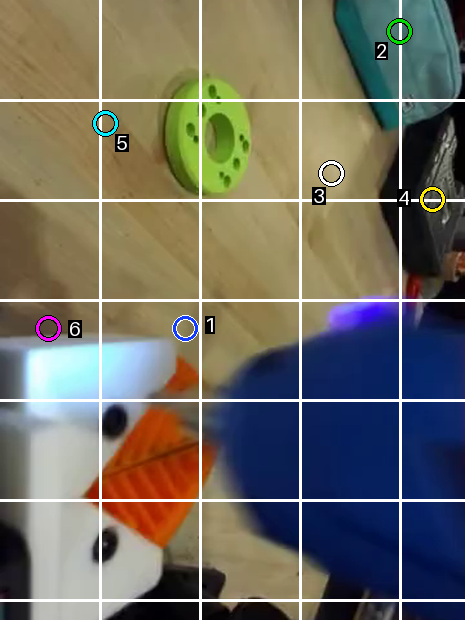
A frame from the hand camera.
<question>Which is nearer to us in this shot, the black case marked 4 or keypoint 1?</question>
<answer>keypoint 1</answer>
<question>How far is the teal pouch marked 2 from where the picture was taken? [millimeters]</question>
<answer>521</answer>
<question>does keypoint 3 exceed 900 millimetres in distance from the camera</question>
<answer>no</answer>
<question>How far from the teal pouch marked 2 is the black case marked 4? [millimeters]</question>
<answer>258</answer>
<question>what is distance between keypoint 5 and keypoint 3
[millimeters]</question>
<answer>333</answer>
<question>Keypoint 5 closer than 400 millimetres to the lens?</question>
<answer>yes</answer>
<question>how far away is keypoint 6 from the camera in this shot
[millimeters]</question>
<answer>312</answer>
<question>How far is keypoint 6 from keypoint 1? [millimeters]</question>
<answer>134</answer>
